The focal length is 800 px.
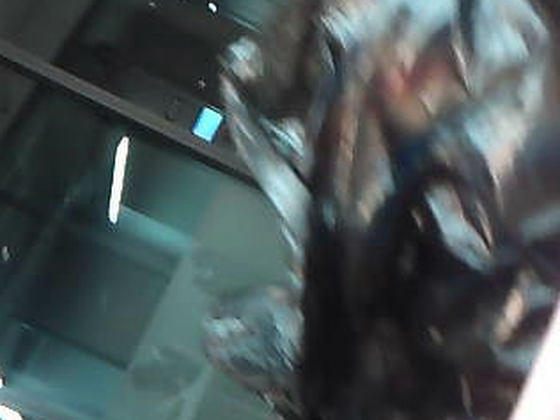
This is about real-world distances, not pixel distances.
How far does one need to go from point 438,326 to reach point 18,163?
10.670 feet

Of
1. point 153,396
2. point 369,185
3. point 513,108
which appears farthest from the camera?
point 153,396

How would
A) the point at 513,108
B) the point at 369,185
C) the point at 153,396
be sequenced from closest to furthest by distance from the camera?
the point at 513,108 → the point at 369,185 → the point at 153,396

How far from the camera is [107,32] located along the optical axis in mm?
3378

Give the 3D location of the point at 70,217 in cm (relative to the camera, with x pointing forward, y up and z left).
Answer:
(317.2, -2.7, 81.4)

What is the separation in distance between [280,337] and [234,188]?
9.564ft

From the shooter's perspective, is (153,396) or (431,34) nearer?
(431,34)

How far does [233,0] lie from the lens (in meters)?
3.471

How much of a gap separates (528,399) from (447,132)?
5.2 centimetres

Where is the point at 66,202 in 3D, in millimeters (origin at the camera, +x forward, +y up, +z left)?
(3184, 28, 831)

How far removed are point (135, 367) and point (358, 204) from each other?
9.373 feet

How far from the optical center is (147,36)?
338.7cm

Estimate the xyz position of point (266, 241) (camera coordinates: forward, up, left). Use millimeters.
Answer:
(3081, -122, 50)

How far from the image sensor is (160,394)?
9.465ft

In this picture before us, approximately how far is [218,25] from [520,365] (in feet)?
11.171

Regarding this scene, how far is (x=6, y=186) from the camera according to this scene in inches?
126.05

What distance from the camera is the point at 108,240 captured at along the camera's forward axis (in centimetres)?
314.6

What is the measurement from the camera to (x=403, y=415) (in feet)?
0.562

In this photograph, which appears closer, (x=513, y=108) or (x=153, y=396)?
(x=513, y=108)

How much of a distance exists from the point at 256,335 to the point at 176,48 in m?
3.257

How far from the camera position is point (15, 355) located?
3006 millimetres

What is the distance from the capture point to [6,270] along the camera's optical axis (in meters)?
3.110
